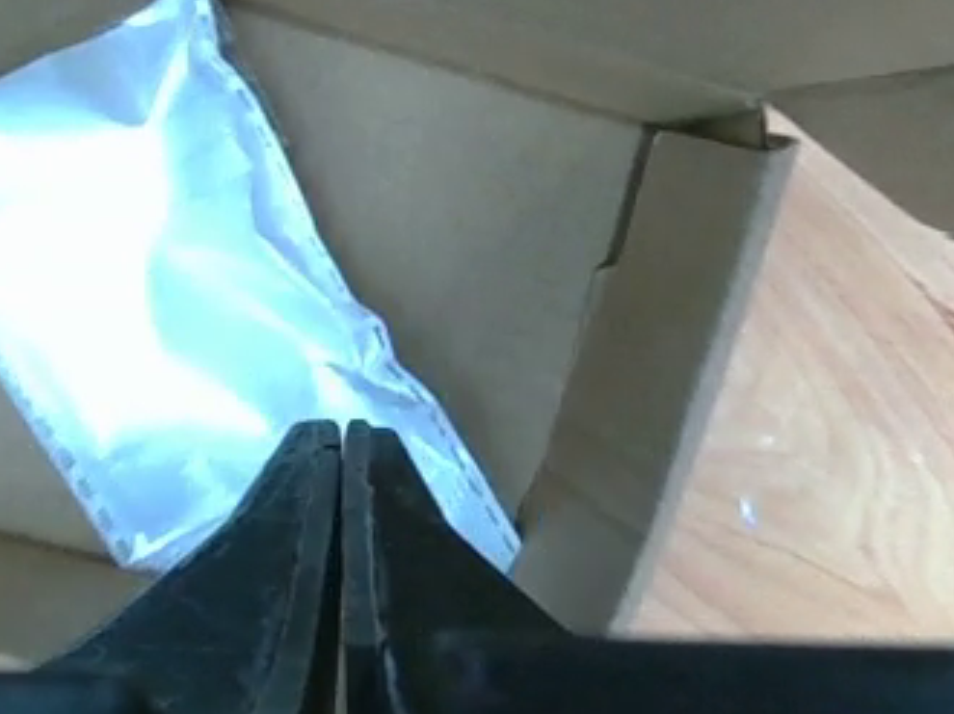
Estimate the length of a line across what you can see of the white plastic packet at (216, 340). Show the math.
True span ≈ 4.5 cm
Opposite edges: (42, 438), (339, 271)
Apparent span = √((339 − 42)² + (438 − 271)²) = 341 px
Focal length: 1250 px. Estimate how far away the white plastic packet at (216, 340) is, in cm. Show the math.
Distance from the camera = focal length × true span / apparent span = 1250 × 4.5 / 341 = 16.5 cm
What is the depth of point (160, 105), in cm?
15.2
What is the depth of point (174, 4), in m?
0.150
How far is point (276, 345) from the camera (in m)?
0.159
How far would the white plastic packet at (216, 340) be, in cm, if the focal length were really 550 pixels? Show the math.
Distance from the camera = focal length × true span / apparent span = 550 × 4.5 / 341 = 7.3 cm
